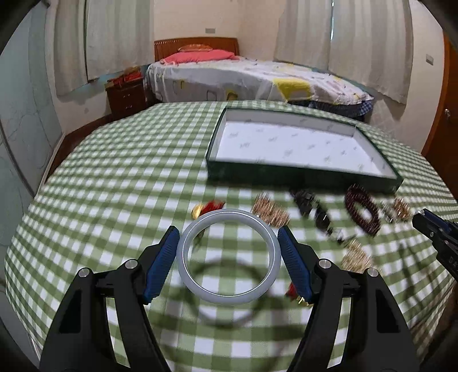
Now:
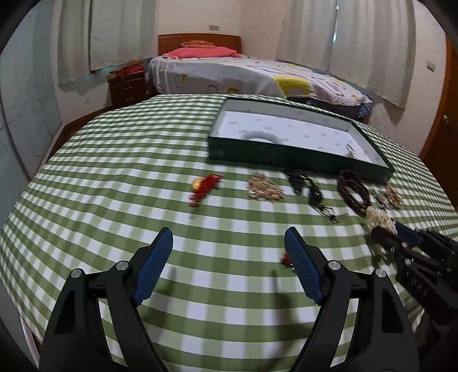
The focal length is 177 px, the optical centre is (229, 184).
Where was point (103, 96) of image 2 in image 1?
[102, 105]
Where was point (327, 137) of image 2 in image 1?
[333, 145]
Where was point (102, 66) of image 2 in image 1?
[100, 74]
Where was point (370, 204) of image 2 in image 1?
[378, 220]
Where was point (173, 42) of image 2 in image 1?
[170, 47]
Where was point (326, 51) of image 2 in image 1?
[324, 49]
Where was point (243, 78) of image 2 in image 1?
[242, 82]
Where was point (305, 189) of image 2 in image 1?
[312, 211]
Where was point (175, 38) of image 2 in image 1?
[171, 43]
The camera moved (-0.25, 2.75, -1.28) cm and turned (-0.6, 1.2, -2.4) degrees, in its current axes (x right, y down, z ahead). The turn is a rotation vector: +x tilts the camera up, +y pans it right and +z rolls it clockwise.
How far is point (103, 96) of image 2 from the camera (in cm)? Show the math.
Same point in image 1: (102, 105)
Lens distortion: too large to triangulate
Depth ≈ 169.2 cm
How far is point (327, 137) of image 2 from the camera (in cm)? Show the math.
Same point in image 1: (333, 145)
Lens distortion: too large to triangulate
Depth ≈ 33.8 cm
